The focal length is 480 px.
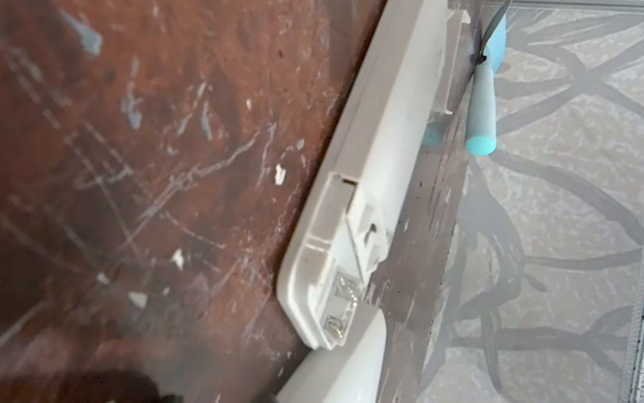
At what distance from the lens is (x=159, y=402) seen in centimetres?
9.0

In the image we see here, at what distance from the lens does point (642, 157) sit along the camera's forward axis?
2.430 feet

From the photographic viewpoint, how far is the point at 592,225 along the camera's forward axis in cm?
74.0

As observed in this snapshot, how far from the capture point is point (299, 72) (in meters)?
0.12

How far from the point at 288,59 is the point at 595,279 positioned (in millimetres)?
718

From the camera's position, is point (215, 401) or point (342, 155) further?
point (342, 155)

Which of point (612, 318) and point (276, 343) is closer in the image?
point (276, 343)

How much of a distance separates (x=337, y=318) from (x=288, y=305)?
0.115 feet

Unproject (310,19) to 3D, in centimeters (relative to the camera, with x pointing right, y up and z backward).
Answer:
(-0.3, 4.3, -12.0)

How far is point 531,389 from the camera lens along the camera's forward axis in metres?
0.73

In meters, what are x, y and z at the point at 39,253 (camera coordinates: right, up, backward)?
(-0.036, -0.006, -0.056)

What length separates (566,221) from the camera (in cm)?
74.7

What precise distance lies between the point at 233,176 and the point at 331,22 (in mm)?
58

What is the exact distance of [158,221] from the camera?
7.9 centimetres

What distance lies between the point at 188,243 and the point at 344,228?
0.06 m

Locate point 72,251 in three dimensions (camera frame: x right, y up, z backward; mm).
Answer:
(-34, -7, -62)

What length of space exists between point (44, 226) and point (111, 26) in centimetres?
2.6

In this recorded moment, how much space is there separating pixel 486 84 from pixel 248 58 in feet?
1.50

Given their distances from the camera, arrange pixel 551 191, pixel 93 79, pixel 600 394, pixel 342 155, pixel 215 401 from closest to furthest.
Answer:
pixel 93 79, pixel 215 401, pixel 342 155, pixel 600 394, pixel 551 191

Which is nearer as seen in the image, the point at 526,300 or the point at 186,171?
the point at 186,171

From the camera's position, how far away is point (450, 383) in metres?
0.75

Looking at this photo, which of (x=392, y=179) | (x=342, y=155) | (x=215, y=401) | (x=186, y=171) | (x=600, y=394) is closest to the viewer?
(x=186, y=171)

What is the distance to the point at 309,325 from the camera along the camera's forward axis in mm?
160
